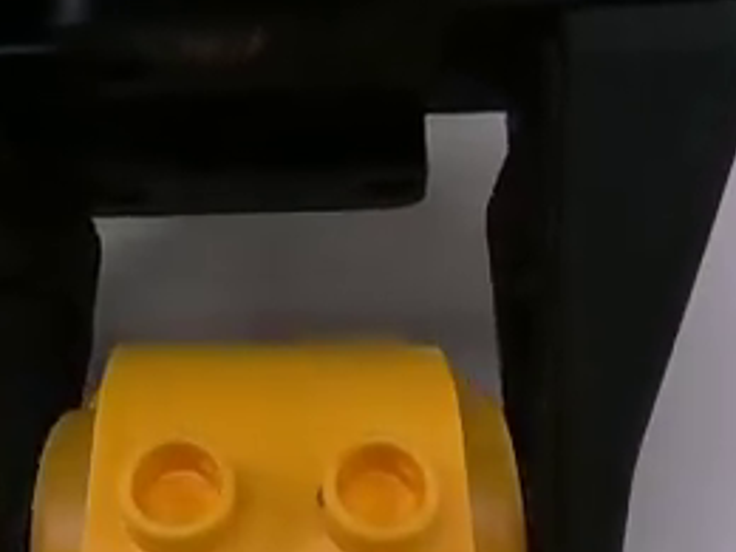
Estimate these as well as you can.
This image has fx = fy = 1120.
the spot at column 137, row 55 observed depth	109 mm
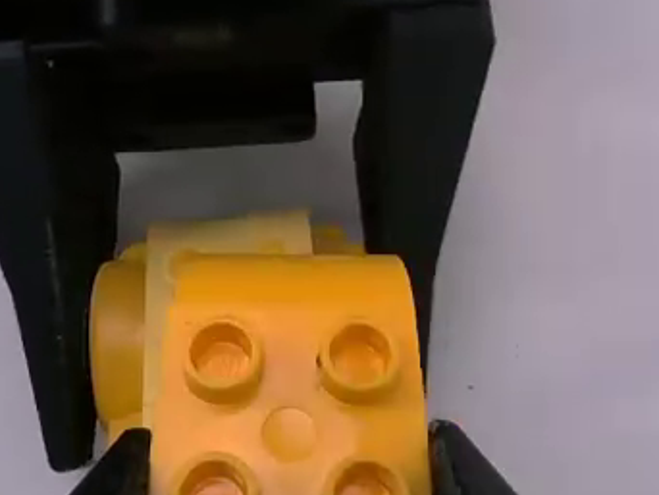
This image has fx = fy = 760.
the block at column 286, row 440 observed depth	86 mm
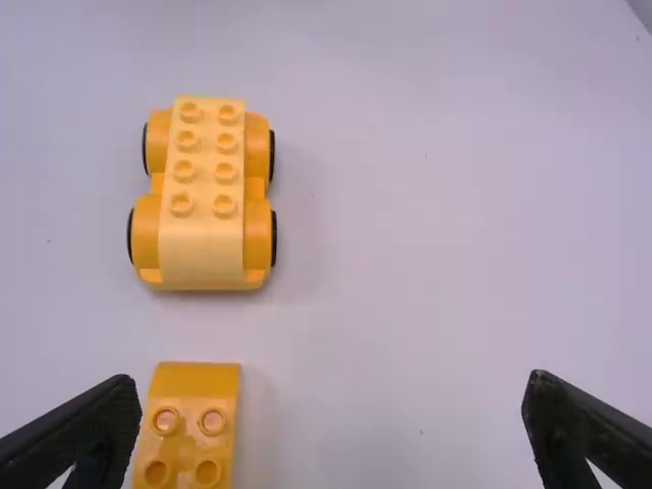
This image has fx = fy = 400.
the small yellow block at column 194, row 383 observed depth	147 mm
